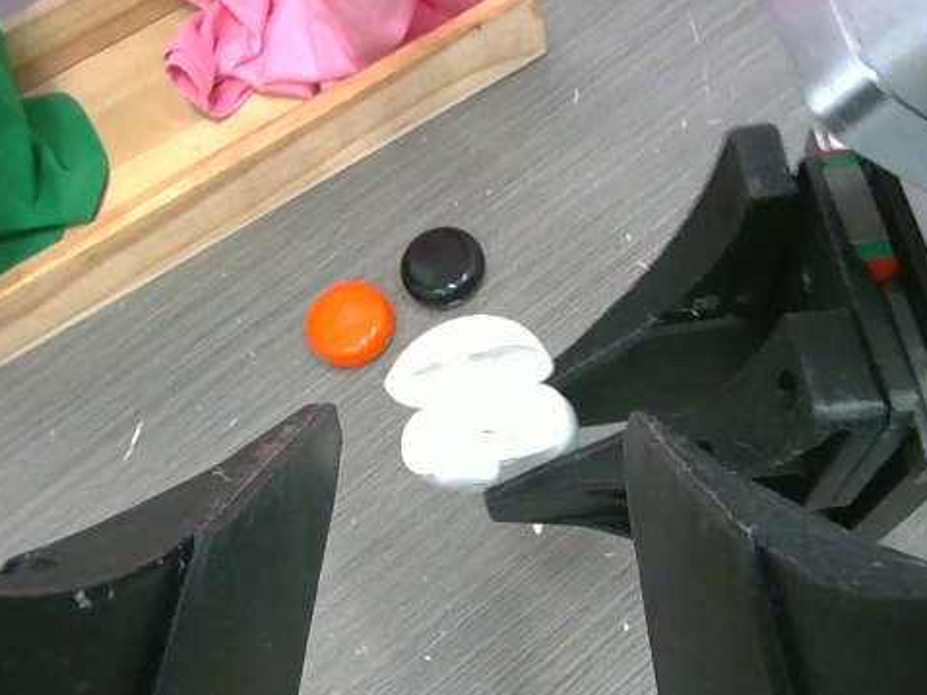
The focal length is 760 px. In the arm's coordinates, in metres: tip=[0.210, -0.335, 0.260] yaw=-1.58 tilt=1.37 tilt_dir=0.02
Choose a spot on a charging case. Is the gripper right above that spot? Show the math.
Charging case: at (485, 422)
Going straight down, the gripper lands at: (515, 515)
Offset right in the picture ≈ -0.006 m
Offset up in the picture ≈ 0.021 m
Picture right, in the arm's axes = (cos(yaw), sin(yaw)) = (cos(-1.58), sin(-1.58)) = (-0.009, -1.000)
Picture up, in the arm's axes = (-sin(yaw), cos(yaw)) = (1.000, -0.009)
Move = offset right × picture right + offset up × picture up = -0.006 × (-0.009, -1.000) + 0.021 × (1.000, -0.009) = (0.021, 0.006) m
Target = tip + move = (0.210, -0.335) + (0.021, 0.006) = (0.231, -0.329) m
Distance to move = √(0.021² + 0.006²) = 0.022 m
Lined up (within 0.02 m)? 0.022 ≥ 0.02, so no
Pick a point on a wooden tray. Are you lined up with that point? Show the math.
Wooden tray: at (192, 179)
Going straight down, the gripper lands at: (515, 515)
Offset right in the picture ≈ -0.201 m
Offset up in the picture ≈ 0.234 m
Picture right, in the arm's axes = (cos(yaw), sin(yaw)) = (cos(-1.58), sin(-1.58)) = (-0.009, -1.000)
Picture up, in the arm's axes = (-sin(yaw), cos(yaw)) = (1.000, -0.009)
Move = offset right × picture right + offset up × picture up = -0.201 × (-0.009, -1.000) + 0.234 × (1.000, -0.009) = (0.236, 0.199) m
Target = tip + move = (0.210, -0.335) + (0.236, 0.199) = (0.446, -0.136) m
Distance to move = √(0.236² + 0.199²) = 0.309 m
Lined up (within 0.02 m)? 0.309 ≥ 0.02, so no
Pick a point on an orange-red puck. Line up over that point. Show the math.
Orange-red puck: at (353, 315)
Going straight down, the gripper lands at: (515, 515)
Offset right in the picture ≈ -0.105 m
Offset up in the picture ≈ 0.154 m
Picture right, in the arm's axes = (cos(yaw), sin(yaw)) = (cos(-1.58), sin(-1.58)) = (-0.009, -1.000)
Picture up, in the arm's axes = (-sin(yaw), cos(yaw)) = (1.000, -0.009)
Move = offset right × picture right + offset up × picture up = -0.105 × (-0.009, -1.000) + 0.154 × (1.000, -0.009) = (0.155, 0.104) m
Target = tip + move = (0.210, -0.335) + (0.155, 0.104) = (0.365, -0.231) m
Distance to move = √(0.155² + 0.104²) = 0.187 m
Lined up to begin with (within 0.02 m)? 0.187 ≥ 0.02, so no
